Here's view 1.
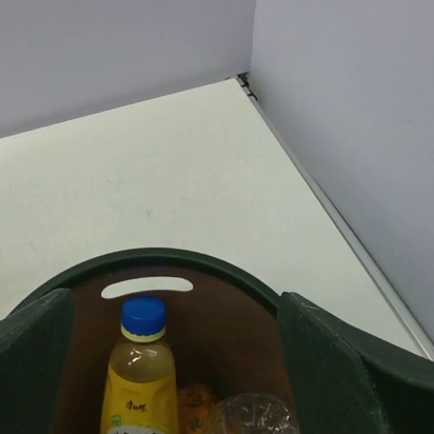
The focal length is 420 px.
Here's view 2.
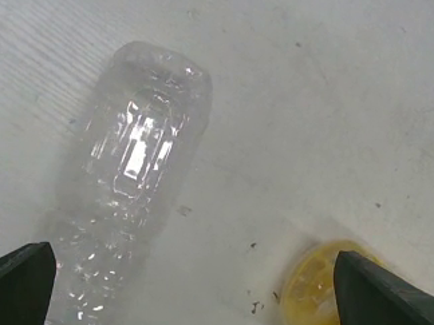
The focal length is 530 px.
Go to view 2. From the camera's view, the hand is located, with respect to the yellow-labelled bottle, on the left.
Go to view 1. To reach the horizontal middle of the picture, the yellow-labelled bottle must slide right.
